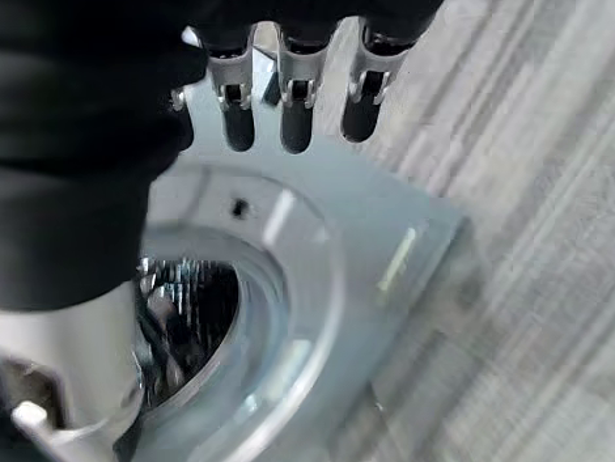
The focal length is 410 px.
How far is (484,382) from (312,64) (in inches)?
22.27

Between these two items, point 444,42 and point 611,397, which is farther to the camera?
point 444,42

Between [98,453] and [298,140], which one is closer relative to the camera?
[98,453]

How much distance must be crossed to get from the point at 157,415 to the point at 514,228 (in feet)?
1.677

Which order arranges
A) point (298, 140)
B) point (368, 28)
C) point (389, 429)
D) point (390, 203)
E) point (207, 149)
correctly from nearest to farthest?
1. point (368, 28)
2. point (298, 140)
3. point (207, 149)
4. point (390, 203)
5. point (389, 429)

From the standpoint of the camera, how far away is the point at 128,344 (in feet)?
0.292

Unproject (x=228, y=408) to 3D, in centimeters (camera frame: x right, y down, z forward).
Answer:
(-9.8, 21.9, 49.7)

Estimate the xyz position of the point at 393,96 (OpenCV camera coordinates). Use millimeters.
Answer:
(143, -229, 729)

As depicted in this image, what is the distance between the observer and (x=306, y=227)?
1.293 ft

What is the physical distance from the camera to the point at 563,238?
555mm

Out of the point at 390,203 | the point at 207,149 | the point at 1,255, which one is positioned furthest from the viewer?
the point at 390,203

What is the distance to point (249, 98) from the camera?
0.162m

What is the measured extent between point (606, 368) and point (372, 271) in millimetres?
289

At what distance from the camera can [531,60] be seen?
604mm

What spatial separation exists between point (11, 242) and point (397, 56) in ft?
0.371

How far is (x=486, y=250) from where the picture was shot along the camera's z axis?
1.986 feet

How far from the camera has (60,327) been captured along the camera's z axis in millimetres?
71

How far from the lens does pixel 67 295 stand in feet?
0.219

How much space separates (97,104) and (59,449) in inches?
3.89

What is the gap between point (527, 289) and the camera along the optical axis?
569 mm

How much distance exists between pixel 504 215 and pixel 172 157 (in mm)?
601

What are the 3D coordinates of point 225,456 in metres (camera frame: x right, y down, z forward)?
(-0.102, 0.281, 0.504)

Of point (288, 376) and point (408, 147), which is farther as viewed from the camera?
point (408, 147)
